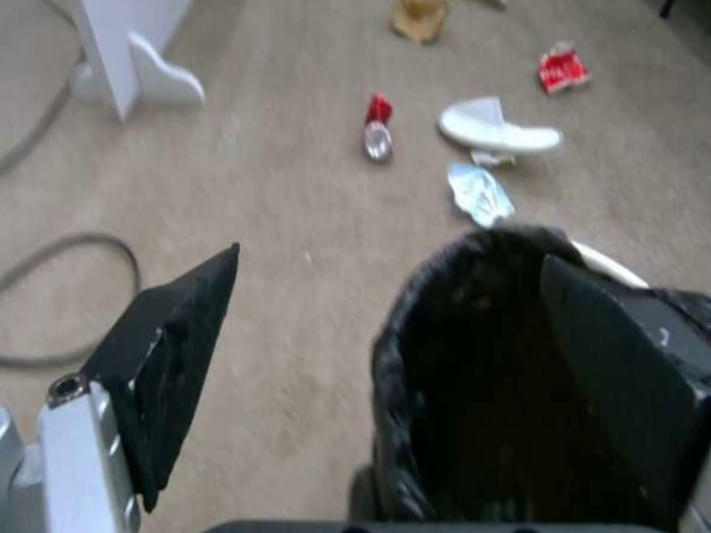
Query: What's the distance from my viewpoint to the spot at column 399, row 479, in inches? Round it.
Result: 9
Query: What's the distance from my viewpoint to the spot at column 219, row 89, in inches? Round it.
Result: 37
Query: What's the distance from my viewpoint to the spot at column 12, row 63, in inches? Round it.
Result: 37
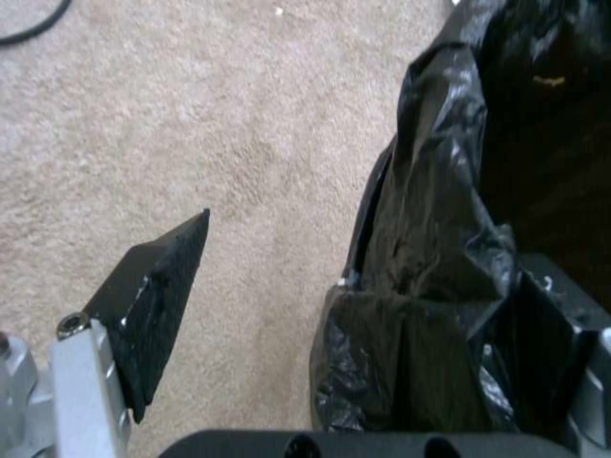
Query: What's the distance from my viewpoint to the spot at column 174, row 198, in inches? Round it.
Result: 14
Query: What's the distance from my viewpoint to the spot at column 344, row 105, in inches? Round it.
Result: 17
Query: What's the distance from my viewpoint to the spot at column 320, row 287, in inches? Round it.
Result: 14
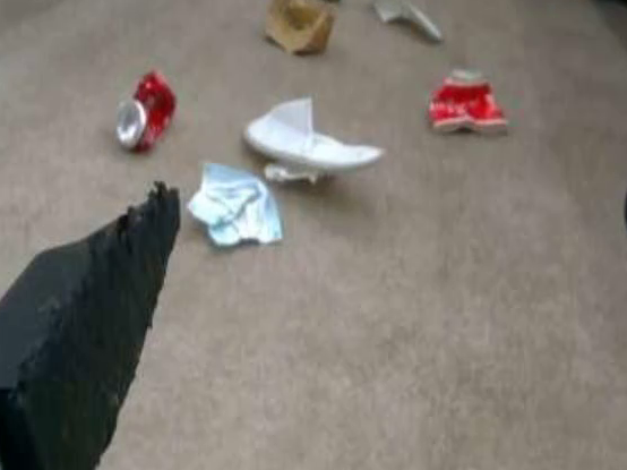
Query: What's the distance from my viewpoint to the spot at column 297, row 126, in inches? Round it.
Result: 34
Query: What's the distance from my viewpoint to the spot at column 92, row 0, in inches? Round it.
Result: 52
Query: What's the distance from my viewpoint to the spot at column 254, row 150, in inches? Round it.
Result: 36
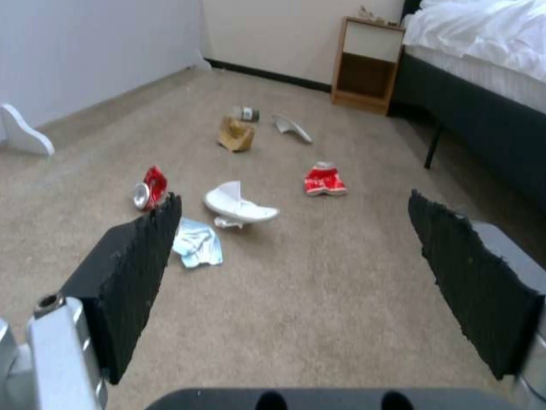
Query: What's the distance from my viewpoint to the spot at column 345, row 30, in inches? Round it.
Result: 74
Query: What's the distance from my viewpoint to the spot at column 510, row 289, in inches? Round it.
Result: 3
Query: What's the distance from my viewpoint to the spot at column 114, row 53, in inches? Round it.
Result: 53
